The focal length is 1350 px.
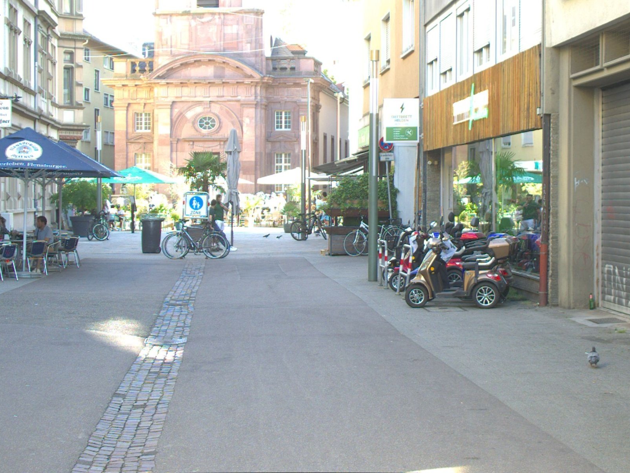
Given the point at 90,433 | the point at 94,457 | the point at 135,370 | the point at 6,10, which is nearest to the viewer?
the point at 94,457

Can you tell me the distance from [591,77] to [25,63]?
28.6m

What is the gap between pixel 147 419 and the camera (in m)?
10.2

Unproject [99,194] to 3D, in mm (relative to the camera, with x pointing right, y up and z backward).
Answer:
(-8395, 1604, -52416)

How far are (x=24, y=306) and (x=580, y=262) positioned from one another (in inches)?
324

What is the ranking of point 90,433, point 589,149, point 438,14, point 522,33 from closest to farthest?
1. point 90,433
2. point 589,149
3. point 522,33
4. point 438,14

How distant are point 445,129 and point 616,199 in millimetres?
10834

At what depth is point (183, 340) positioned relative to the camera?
54.3 ft

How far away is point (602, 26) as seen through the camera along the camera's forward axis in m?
17.3

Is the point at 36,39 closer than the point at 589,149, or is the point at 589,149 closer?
the point at 589,149

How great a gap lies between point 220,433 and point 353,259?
81.9ft

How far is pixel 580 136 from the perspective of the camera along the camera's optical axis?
61.9ft

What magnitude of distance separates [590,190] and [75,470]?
39.9 ft

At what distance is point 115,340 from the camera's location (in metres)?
15.9

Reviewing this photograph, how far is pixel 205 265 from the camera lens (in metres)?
33.8

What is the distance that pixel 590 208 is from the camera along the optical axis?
743 inches

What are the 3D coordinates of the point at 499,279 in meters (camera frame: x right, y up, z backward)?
(2.68, -0.61, -19.61)

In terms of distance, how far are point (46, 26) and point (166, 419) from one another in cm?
4039

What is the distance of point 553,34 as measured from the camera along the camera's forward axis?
64.1ft

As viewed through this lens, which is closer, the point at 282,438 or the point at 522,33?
the point at 282,438

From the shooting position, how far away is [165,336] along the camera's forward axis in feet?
55.6

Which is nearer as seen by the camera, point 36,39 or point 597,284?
point 597,284

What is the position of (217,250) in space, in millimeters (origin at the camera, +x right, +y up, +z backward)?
(-2647, -367, -36529)
